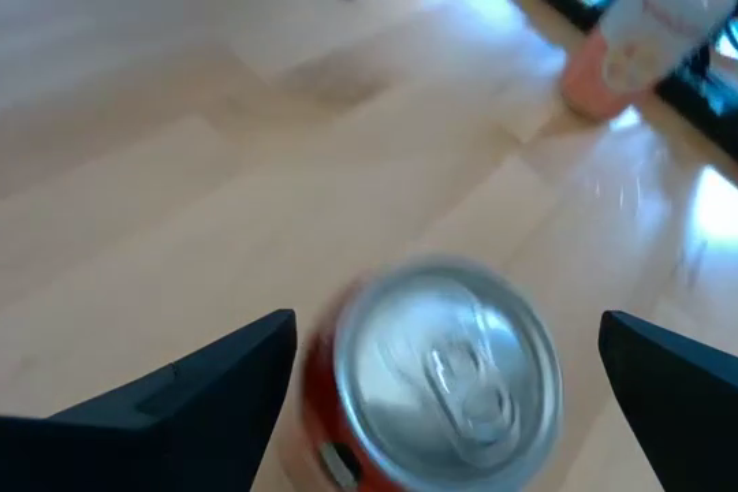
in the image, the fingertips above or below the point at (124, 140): below
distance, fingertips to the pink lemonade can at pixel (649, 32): 29.7 cm
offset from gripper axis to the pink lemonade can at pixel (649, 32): right by 15.5 cm, up by 9.4 cm
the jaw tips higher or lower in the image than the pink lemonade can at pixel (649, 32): lower
